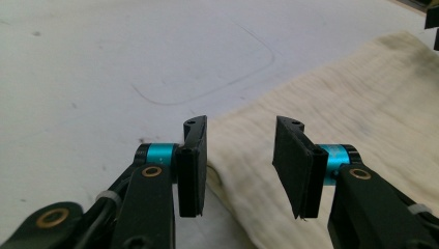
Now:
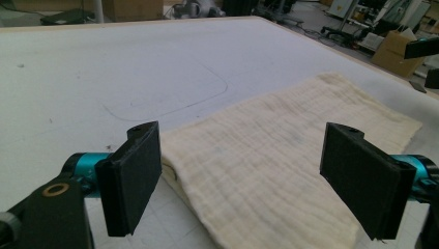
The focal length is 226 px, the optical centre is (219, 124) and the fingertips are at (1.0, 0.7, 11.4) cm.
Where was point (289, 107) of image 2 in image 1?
[351, 85]
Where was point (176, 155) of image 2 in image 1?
[218, 155]
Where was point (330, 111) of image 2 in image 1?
[401, 88]
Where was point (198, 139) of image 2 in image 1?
[243, 132]
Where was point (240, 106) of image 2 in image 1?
[292, 85]
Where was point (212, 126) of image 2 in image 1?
[260, 113]
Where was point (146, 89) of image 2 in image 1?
[179, 62]
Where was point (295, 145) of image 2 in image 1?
[362, 138]
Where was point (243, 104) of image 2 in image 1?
[296, 82]
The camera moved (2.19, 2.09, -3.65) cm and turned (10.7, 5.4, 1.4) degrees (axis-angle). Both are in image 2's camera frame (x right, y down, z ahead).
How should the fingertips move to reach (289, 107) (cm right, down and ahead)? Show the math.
Same point in image 1: (351, 85)
Lens distortion: small
With the camera's turn undone = (351, 85) rotated by (-10.7, -5.4, -1.4) degrees = (322, 126)
Shift in x = 322 - 289 = 33 px
Pixels from centre = 322 - 219 = 103 px
Depth = (focal length × move right - pixels from centre × move ahead) / shift = (226 × 2.19 - 103 × (-3.65)) / 33 = (494.94 - (-375.95)) / 33 = 870.89 / 33 = 26.4 cm
Right of the camera = (x - centre x) × depth / focal length = (289 - 219) × 26.4 / 226 = 8.2 cm
Down from the camera = (y - centre y) × depth / focal length = (107 - 124) × 26.4 / 226 = -2.0 cm
Offset = (right, down, depth) - fingertips = (8.2, -2.0, 26.4) - (1.0, 0.7, 11.4) = (7.2, -2.7, 15.0) cm
Between the fingers? no
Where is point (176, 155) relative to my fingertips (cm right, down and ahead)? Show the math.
Same point in image 1: (218, 155)
Lens distortion: small
With the camera's turn undone = (218, 155) rotated by (-10.7, -5.4, -1.4) degrees = (197, 200)
Shift in y = 200 - 155 = 45 px
Pixels from centre = 200 - 124 = 76 px
Depth = (focal length × move down - pixels from centre × move ahead) / shift = (226 × 2.09 - 76 × (-3.65)) / 45 = (472.34 - (-277.4)) / 45 = 749.74 / 45 = 16.7 cm
Right of the camera = (x - centre x) × depth / focal length = (176 - 219) × 16.7 / 226 = -3.2 cm
Down from the camera = (y - centre y) × depth / focal length = (155 - 124) × 16.7 / 226 = 2.3 cm
Offset = (right, down, depth) - fingertips = (-3.2, 2.3, 16.7) - (1.0, 0.7, 11.4) = (-4.2, 1.6, 5.3) cm
Between the fingers? no
